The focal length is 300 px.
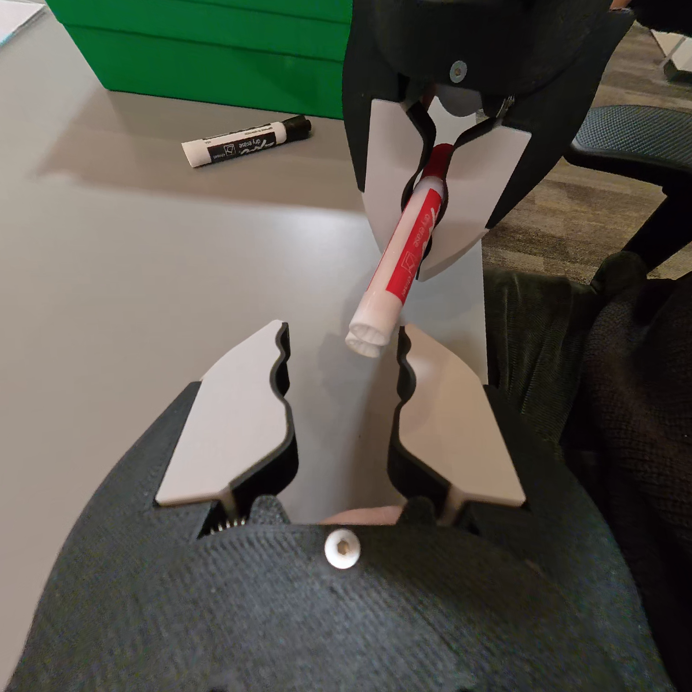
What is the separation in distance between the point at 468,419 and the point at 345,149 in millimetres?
314

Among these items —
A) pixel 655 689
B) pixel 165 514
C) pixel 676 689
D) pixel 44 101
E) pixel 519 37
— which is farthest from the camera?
pixel 44 101

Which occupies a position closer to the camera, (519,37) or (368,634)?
(368,634)

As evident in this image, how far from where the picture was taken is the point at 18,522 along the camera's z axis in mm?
155

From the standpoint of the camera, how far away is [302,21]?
9.76 inches

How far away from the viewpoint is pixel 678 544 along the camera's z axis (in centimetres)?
15.3

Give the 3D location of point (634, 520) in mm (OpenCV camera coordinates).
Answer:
(189, 114, 190)

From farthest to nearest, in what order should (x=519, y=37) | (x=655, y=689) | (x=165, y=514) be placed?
(x=519, y=37), (x=165, y=514), (x=655, y=689)

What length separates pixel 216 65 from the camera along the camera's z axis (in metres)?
0.283

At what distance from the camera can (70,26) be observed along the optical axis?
10.35 inches

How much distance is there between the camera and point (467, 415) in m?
0.080

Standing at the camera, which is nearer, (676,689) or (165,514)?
(165,514)

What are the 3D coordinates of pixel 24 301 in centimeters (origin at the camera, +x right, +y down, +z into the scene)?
(-22.2, -3.1, 20.7)

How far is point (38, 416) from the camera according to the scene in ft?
0.582

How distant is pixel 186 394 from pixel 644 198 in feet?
7.015

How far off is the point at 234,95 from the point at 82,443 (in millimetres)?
343

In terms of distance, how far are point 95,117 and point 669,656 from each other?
61.1 centimetres

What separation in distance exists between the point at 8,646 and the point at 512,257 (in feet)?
4.756

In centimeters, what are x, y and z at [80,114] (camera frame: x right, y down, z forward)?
(-25.9, -22.6, 29.3)

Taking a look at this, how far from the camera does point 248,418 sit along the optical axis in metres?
0.080

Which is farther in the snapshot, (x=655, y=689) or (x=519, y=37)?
(x=519, y=37)

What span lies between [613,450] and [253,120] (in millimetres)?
423

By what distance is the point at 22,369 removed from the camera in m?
0.188
